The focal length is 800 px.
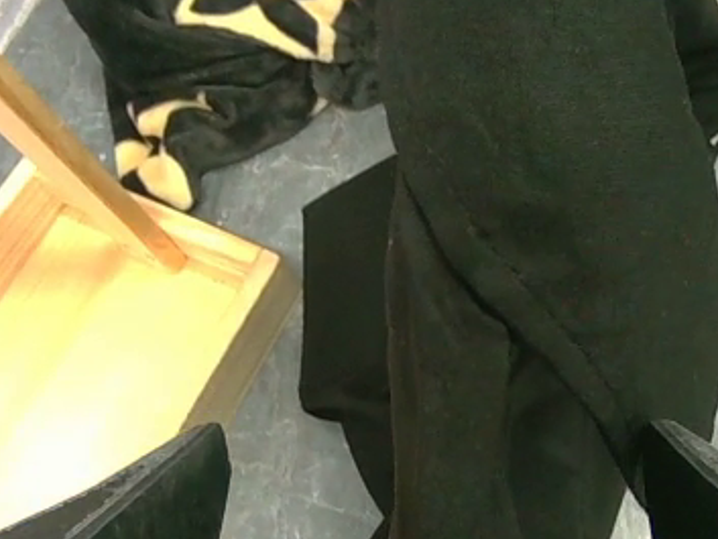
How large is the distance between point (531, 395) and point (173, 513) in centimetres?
6.6

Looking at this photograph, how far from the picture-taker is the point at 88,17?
629mm

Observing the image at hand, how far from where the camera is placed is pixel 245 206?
0.63 meters

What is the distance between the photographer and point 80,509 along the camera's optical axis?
10.1cm

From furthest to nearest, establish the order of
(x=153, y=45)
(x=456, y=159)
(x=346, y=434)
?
(x=153, y=45)
(x=346, y=434)
(x=456, y=159)

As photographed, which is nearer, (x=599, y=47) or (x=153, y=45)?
(x=599, y=47)

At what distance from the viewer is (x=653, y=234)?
14.5cm

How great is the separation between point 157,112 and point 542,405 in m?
0.55

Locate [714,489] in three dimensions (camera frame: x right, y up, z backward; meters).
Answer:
(0.047, -0.029, -0.100)

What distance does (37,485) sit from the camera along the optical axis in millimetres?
559

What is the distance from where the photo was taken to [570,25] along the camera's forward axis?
13.8 cm

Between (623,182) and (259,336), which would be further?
(259,336)

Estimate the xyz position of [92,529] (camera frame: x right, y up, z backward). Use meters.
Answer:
(-0.031, -0.030, -0.093)

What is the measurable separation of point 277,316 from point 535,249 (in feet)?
1.43

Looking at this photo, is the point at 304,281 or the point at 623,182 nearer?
the point at 623,182

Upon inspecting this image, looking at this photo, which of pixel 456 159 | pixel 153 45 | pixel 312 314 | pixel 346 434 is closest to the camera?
pixel 456 159

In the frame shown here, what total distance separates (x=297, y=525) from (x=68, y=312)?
247 mm

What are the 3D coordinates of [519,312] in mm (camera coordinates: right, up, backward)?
(28, -8, -137)

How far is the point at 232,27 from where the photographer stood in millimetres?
591

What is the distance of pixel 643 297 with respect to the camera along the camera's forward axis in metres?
0.14

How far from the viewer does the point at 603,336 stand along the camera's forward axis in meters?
0.14

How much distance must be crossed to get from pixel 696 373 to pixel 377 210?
0.43m
